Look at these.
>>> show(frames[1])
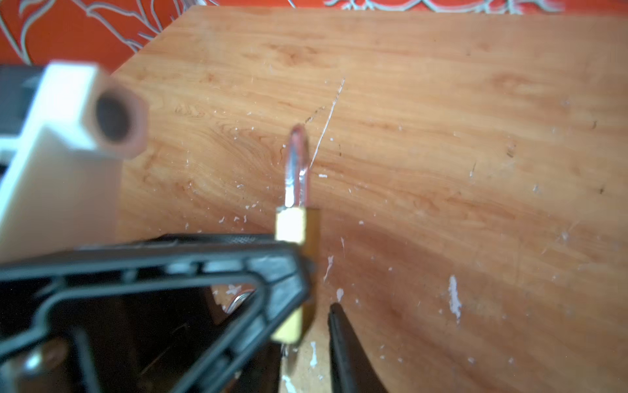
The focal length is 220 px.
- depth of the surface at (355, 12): 42.5 centimeters
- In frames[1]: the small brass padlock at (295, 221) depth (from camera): 7.3 centimeters
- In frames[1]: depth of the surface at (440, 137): 25.2 centimeters
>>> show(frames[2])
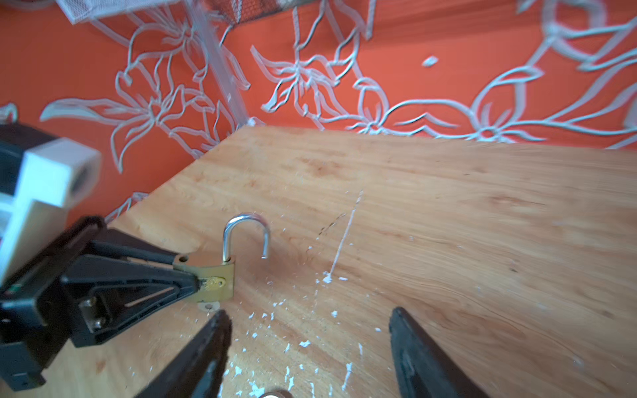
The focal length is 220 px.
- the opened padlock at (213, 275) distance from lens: 19.1 centimeters
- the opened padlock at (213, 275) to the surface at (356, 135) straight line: 46.2 centimeters
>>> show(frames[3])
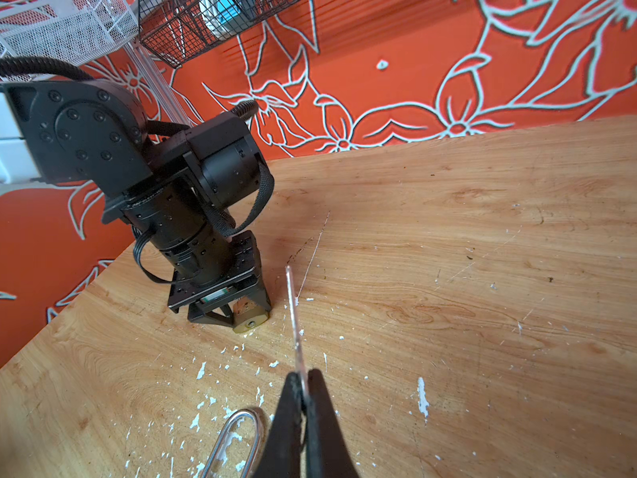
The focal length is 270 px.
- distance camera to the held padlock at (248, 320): 33.9 centimeters
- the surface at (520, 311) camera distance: 25.8 centimeters
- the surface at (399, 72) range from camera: 47.8 centimeters
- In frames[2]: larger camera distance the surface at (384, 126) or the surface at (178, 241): the surface at (384, 126)
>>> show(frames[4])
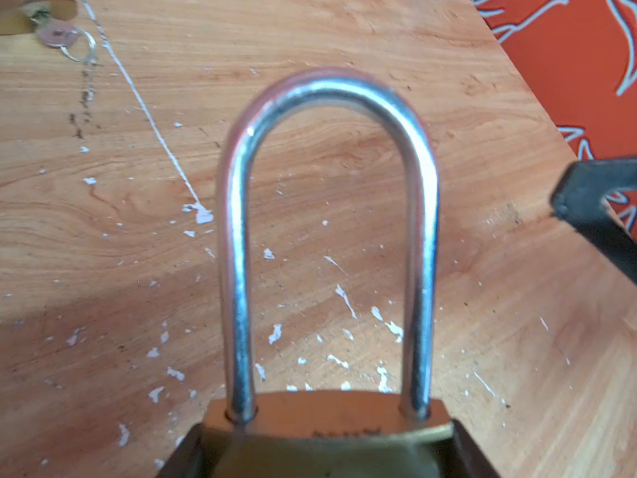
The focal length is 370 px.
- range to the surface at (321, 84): 6.9 centimeters
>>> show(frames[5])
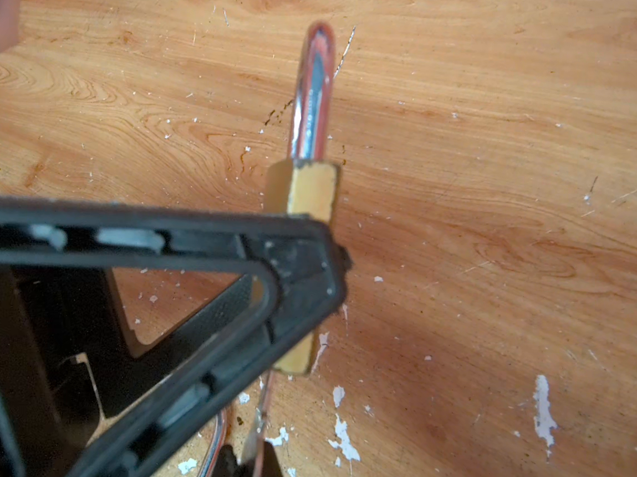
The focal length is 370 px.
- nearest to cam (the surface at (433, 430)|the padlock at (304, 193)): the padlock at (304, 193)
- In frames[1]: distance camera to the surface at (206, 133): 33.7 centimeters
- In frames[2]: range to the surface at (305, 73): 59.1 centimeters
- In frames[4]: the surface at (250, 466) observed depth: 7.2 centimeters
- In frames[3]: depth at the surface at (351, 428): 24.0 centimeters
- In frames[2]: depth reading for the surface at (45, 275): 14.2 centimeters
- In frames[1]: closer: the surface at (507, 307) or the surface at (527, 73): the surface at (507, 307)
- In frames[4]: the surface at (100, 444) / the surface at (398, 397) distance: 13.3 centimeters
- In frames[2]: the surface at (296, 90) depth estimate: 64.3 centimeters
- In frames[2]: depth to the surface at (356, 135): 55.7 centimeters
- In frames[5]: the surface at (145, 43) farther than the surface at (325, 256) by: 31.0 centimeters
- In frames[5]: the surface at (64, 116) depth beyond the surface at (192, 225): 27.9 centimeters
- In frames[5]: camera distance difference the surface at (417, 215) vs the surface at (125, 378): 14.2 centimeters
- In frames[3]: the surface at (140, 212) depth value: 20.5 centimeters
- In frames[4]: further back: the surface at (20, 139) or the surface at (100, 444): the surface at (20, 139)
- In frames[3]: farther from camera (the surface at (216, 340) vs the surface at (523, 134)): the surface at (523, 134)
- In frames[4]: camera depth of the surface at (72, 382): 15.8 centimeters
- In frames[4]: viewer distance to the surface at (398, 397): 8.9 centimeters
